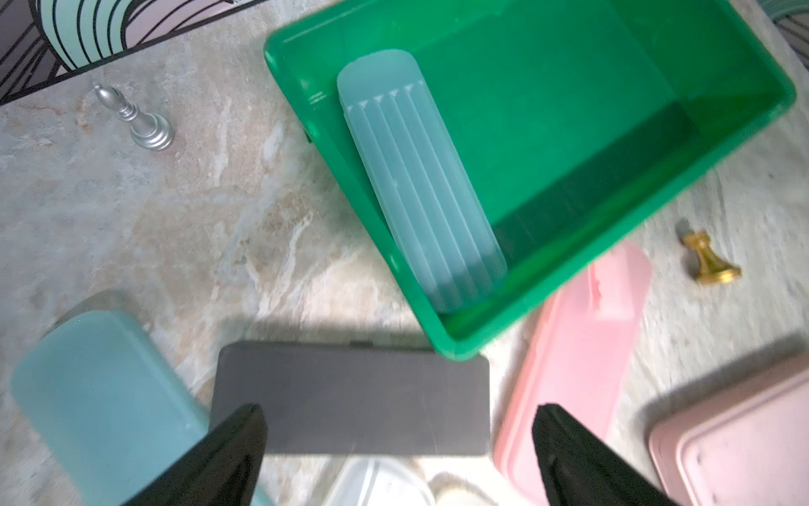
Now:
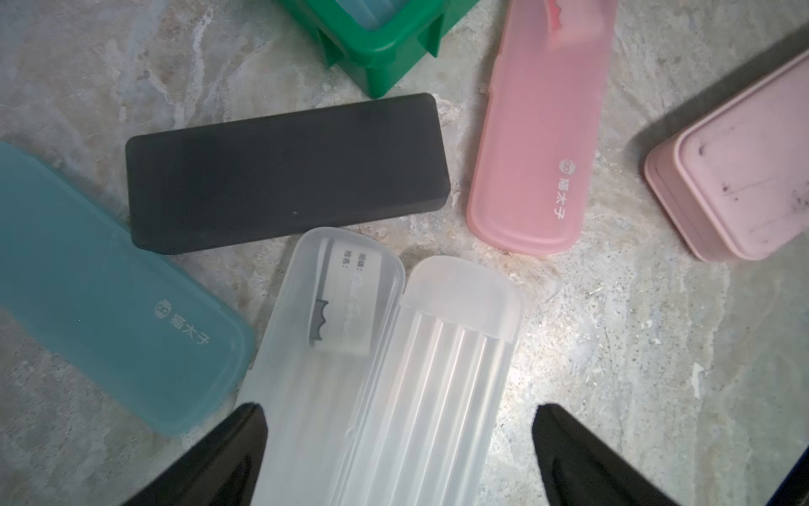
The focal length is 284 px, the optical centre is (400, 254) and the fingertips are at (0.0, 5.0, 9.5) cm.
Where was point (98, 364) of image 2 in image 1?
out of view
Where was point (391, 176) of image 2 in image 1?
[441, 427]
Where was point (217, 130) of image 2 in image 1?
[300, 350]
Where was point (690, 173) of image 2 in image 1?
[688, 475]
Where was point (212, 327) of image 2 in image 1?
out of view
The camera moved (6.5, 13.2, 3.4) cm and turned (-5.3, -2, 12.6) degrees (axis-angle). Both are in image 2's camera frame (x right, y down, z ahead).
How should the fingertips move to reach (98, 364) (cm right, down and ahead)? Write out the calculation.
Match in image 1: out of view, so can't triangulate
Depth by eye ≈ 17.0 cm
Right of the camera ≈ -18.2 cm
Down from the camera ≈ 6.2 cm
Offset = (right, down, depth) - fingertips = (-18.2, 6.2, 17.0) - (0.0, 5.0, 9.5) = (-18.2, 1.2, 7.5) cm
Would the fingertips close on that exact spot? no
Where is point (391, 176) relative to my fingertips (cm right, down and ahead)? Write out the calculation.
Match in image 1: (441, 427)
Lens distortion: small, but non-square pixels can throw off triangulation
Depth by eye ≈ 18.2 cm
Right of the camera ≈ -0.6 cm
Down from the camera ≈ -4.7 cm
Offset = (right, down, depth) - fingertips = (-0.6, -4.7, 18.2) - (0.0, 5.0, 9.5) = (-0.6, -9.7, 8.7) cm
Would the fingertips close on that exact spot? no
